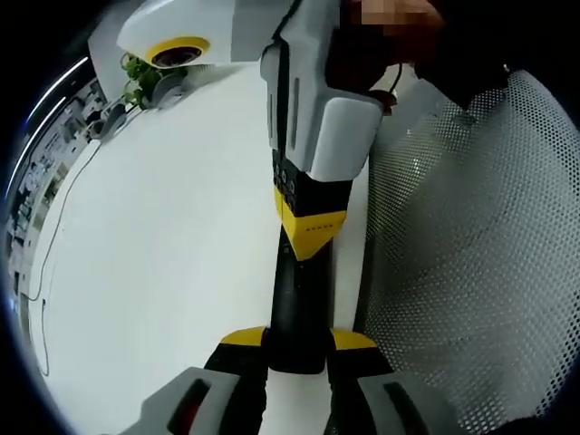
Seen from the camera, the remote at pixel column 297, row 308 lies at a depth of 117 millimeters.
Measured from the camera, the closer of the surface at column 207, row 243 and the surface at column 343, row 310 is the surface at column 343, row 310.
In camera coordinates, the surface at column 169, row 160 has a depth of 210 millimeters.
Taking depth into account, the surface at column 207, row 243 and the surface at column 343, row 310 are 123 millimeters apart.
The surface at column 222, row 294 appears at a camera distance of 134 millimeters.
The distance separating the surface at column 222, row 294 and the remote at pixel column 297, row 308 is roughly 61 millimeters.
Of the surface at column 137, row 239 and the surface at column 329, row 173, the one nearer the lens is the surface at column 329, row 173.
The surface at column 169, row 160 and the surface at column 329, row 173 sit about 257 millimeters from each other.
